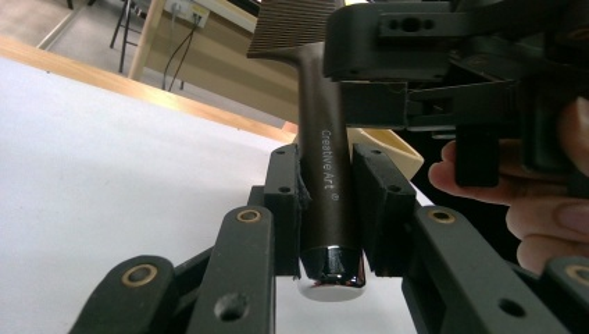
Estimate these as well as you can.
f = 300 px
Of the surface at [113, 164] and the dark comb at [322, 173], which one is farther from the camera?
The surface at [113, 164] is further.
Depth of the surface at [245, 86] from the viewer?
63.4 inches from the camera.
Determine the distance from the surface at [245, 86] to the dark comb at [322, 173].
Just about 63.0 inches.
Which is the more distant of the surface at [24, 295] and the surface at [341, 188]?
The surface at [24, 295] lies farther out.
The surface at [481, 177] or the surface at [166, 128], which one's closer?
I'd say the surface at [481, 177].
How much is the distance from the surface at [32, 233] to the surface at [166, 128]?
About 6.7 inches, straight-line.
